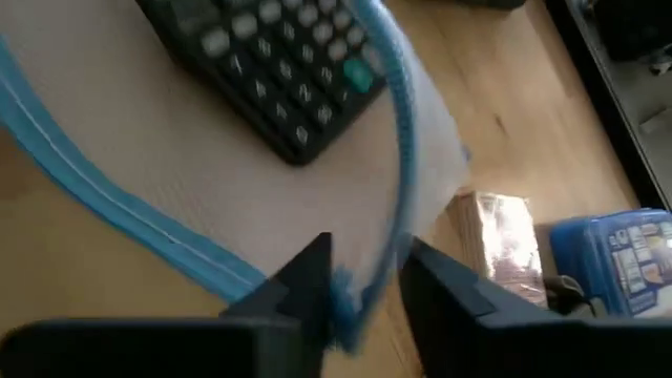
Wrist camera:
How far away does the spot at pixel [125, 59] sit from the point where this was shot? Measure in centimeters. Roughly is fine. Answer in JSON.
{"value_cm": 19}
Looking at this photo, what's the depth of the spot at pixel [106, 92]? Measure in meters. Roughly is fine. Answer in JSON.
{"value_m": 0.18}
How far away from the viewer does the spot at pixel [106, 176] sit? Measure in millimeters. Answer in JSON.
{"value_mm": 169}
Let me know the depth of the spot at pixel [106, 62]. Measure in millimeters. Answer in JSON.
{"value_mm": 183}
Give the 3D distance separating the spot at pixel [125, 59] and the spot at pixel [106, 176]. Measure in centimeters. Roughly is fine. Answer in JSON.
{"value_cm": 7}
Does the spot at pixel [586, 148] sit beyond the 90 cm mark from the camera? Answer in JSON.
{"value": false}
